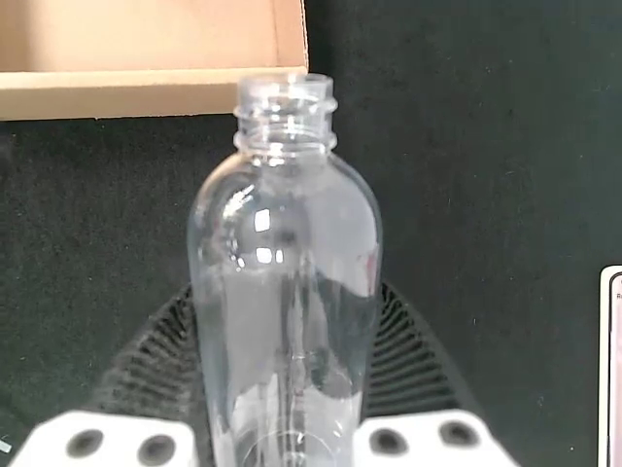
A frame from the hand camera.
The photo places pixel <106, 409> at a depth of 8.2 cm.
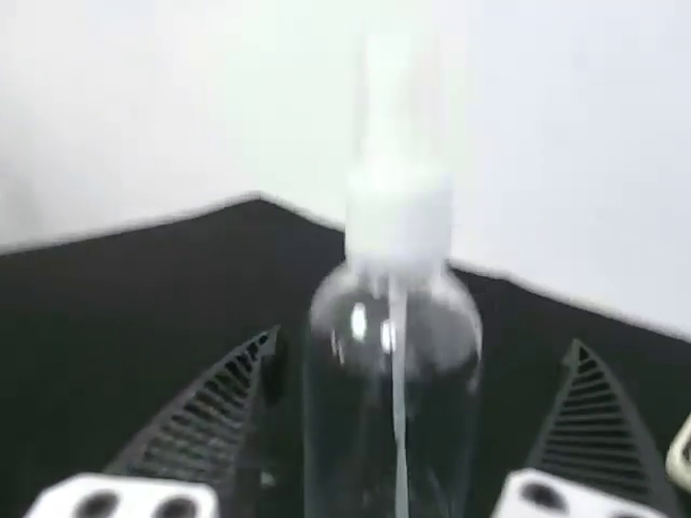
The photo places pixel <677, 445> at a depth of 18.5 cm.
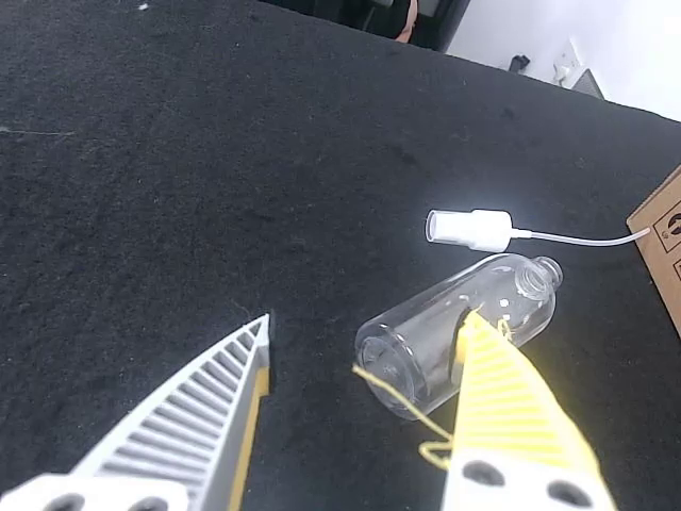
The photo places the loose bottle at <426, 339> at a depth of 18.0 cm.
